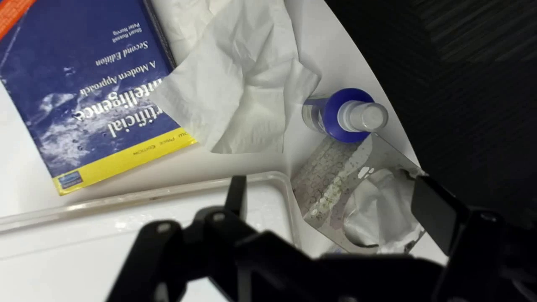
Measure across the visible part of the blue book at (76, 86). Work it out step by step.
Physical span ~ 18.0 cm
Opposite edges: (18, 110), (164, 52)
Span in the image = sqrt((164 - 18)**2 + (110 - 52)**2) = 157 px
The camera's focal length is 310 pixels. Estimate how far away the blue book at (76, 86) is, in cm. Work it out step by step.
Distance = focal length * physical span / span in the image = 310 * 18.0 / 157 = 35.5 cm
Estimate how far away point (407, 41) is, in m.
1.19
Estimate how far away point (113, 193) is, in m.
0.42
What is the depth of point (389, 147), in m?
0.31
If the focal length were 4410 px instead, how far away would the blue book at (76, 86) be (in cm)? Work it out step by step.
Distance = focal length * physical span / span in the image = 4410 * 18.0 / 157 = 505.6 cm
